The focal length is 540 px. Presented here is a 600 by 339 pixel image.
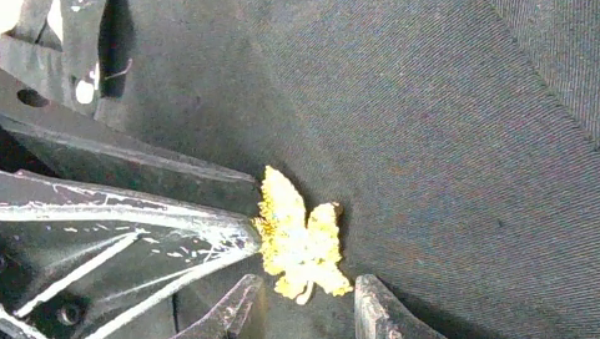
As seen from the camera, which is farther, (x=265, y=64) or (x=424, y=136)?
(x=265, y=64)

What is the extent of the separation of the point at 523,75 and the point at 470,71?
0.038 ft

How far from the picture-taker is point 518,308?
0.353 ft

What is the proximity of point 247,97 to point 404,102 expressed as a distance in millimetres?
61

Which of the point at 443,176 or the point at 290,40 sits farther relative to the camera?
the point at 290,40

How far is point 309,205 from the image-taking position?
15.6 centimetres

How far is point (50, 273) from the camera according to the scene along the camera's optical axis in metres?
0.167

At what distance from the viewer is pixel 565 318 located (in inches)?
3.87

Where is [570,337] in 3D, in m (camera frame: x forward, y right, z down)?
(0.098, 0.051, 0.032)

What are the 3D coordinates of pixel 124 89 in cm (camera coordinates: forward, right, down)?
(23.1, -7.3, -3.3)

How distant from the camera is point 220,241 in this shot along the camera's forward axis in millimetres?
160

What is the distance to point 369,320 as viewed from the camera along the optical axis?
0.111m

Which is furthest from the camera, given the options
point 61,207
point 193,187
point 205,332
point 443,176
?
point 193,187

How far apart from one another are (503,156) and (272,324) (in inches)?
3.90

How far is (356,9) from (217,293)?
119mm

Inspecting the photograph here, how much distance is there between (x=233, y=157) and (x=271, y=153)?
0.067 ft

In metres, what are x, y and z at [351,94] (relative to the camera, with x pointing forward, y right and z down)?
(0.137, 0.013, -0.018)

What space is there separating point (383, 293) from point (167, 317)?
14.8 centimetres

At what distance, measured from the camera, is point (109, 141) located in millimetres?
170

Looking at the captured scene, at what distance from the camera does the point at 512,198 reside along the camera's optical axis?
0.349ft

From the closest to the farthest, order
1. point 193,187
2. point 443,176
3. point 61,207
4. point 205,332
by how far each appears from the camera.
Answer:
1. point 205,332
2. point 443,176
3. point 61,207
4. point 193,187

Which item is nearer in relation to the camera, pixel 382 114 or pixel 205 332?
pixel 205 332

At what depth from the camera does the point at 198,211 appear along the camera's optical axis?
154 mm
